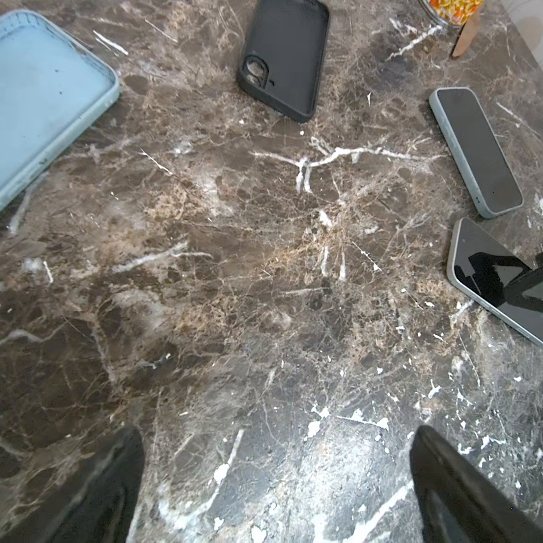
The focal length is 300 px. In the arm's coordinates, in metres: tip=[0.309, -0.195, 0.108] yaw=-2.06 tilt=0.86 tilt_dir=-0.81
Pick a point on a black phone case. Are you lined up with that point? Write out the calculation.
Black phone case: at (278, 70)
Where the gripper would land, going straight down: (214, 418)
Offset right in the image ~ 0.038 m
Offset up in the image ~ 0.265 m
Image right, in the arm's axes = (cos(yaw), sin(yaw)) = (cos(-2.06), sin(-2.06)) = (-0.470, -0.883)
Image up, in the arm's axes = (-sin(yaw), cos(yaw)) = (0.883, -0.470)
Move = offset right * image right + offset up * image up = 0.038 * (-0.470, -0.883) + 0.265 * (0.883, -0.470) = (0.216, -0.158) m
Target = tip + move = (0.309, -0.195) + (0.216, -0.158) = (0.525, -0.353) m
Distance to move = sqrt(0.216**2 + (-0.158)**2) = 0.268 m
Lined up (within 0.02 m)? 0.268 >= 0.02, so no
